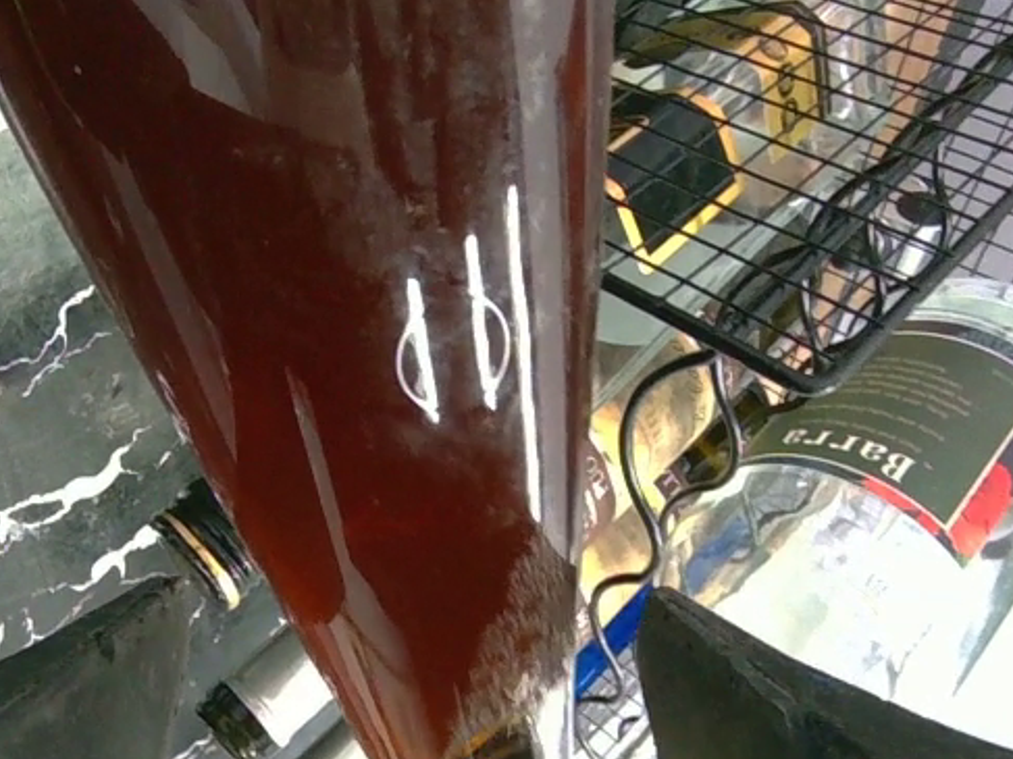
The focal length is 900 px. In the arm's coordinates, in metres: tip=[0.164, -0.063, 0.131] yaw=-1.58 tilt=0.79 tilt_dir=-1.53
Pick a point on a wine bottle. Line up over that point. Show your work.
Wine bottle: pixel (868, 541)
Spot straight below the gripper: (37, 301)
Gap right in the image ~ 0.131 m
Gap up in the image ~ -0.061 m
Image right, in the arm's axes = (cos(yaw), sin(yaw)) = (cos(-1.58), sin(-1.58)) = (-0.009, -1.000)
Image up, in the arm's axes = (-sin(yaw), cos(yaw)) = (1.000, -0.009)
Move = gap right * image right + gap up * image up = 0.131 * (-0.009, -1.000) + (-0.061) * (1.000, -0.009) = (-0.062, -0.130) m
New position = tip + move = (0.164, -0.063) + (-0.062, -0.130) = (0.102, -0.193) m
Distance to move = sqrt((-0.062)**2 + (-0.130)**2) = 0.144 m
Lined up already (within 0.02 m)? 0.144 >= 0.02, so no
